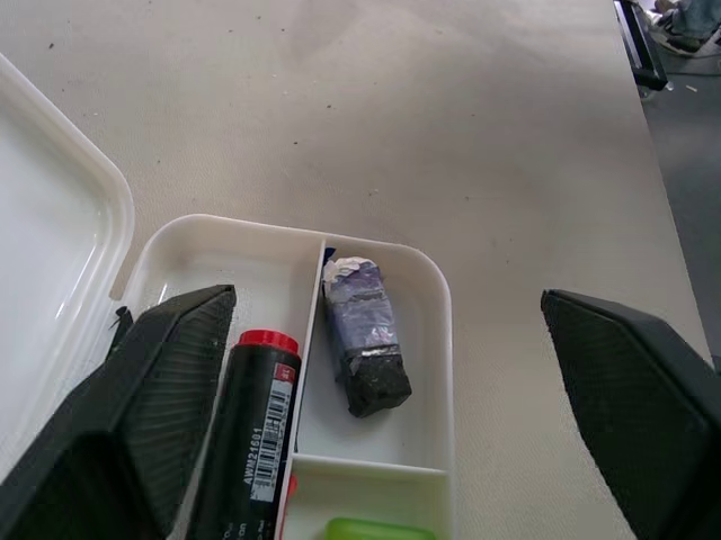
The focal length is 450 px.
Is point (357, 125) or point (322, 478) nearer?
point (322, 478)

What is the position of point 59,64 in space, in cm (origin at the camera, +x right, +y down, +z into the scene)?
(-12.3, -8.4, 17.8)

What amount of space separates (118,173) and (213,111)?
0.059m

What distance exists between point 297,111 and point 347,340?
0.351 feet

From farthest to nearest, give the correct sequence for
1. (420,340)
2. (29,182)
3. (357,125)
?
(357,125) > (420,340) > (29,182)

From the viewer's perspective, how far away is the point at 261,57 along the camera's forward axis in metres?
0.201

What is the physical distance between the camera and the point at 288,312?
0.463 ft

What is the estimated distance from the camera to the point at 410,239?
0.524 feet

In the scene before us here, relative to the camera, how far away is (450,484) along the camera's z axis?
0.388 feet

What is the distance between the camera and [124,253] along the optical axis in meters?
0.133

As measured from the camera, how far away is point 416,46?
215 mm

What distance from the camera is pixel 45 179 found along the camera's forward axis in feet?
0.392

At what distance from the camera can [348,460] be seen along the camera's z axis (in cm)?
11.9

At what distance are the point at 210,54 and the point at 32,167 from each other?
0.109 metres

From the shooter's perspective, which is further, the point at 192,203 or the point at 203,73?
the point at 203,73

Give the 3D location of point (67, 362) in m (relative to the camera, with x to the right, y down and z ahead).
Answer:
(-0.078, 0.025, 0.116)

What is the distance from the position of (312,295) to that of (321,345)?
16mm
